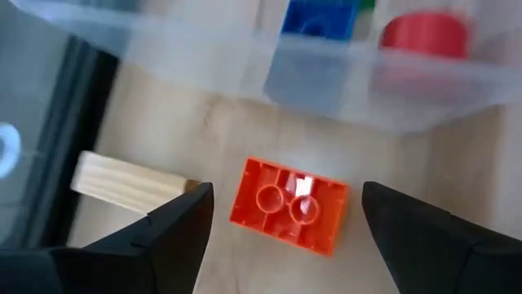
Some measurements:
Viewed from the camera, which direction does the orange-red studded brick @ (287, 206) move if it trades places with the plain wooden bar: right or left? left
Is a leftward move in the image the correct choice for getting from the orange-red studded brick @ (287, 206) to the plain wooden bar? yes
